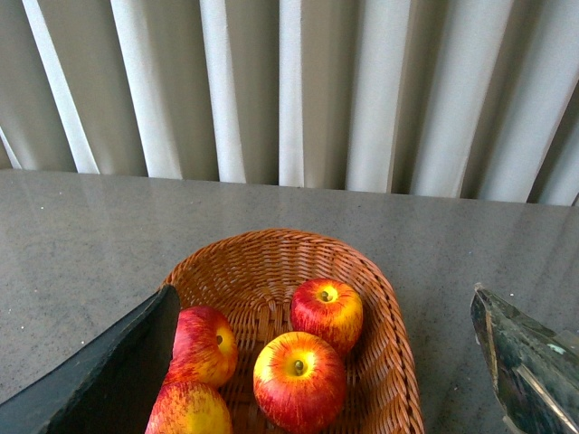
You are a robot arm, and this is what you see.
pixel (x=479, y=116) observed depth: 59.0 cm
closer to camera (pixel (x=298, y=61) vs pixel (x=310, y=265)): pixel (x=310, y=265)
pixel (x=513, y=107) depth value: 59.9 cm
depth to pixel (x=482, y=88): 55.7 cm
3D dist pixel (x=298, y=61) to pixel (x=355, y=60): 9.9 cm
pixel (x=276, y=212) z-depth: 61.4 cm
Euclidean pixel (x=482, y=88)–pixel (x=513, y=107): 8.7 cm
